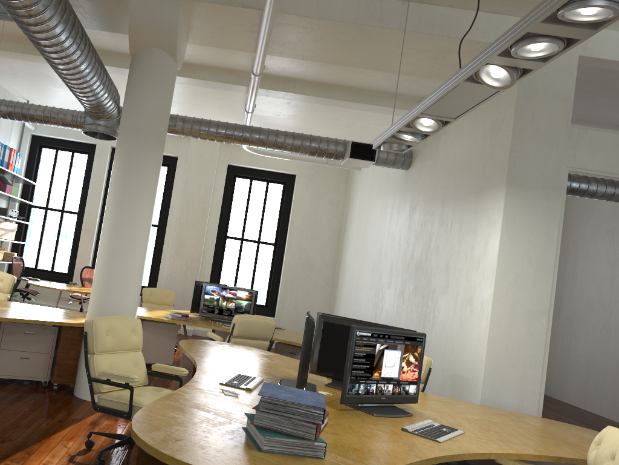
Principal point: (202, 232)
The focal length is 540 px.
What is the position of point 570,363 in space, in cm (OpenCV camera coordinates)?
(740, 263, 1077)

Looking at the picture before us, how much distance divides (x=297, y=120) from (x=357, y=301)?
3.49 m

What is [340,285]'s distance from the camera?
37.3 feet

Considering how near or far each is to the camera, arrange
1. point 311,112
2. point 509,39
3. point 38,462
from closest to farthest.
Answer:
point 509,39 < point 38,462 < point 311,112

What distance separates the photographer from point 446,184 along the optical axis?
260 inches

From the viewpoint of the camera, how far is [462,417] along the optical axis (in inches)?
152

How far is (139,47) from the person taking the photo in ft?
18.7

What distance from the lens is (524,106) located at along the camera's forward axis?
17.2ft

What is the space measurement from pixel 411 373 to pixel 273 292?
8422 millimetres

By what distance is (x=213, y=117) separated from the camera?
1047 cm

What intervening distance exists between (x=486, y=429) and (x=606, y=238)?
9.03 meters

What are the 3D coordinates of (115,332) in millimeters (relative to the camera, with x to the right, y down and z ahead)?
(-676, 775, 4152)

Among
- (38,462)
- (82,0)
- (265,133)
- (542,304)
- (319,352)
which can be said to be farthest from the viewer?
(265,133)

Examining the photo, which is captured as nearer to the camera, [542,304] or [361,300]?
[542,304]

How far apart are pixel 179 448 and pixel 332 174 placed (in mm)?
10623

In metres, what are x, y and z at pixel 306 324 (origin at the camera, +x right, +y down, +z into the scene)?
(0.70, 0.62, 3.63)

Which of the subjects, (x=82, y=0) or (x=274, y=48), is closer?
(x=82, y=0)

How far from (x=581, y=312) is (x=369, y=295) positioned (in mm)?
4993

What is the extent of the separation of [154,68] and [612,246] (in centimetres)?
960

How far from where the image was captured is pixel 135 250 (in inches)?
219

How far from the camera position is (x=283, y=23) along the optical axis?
18.3ft

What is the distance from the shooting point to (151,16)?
5.47 meters

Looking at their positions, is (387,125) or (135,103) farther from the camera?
(387,125)
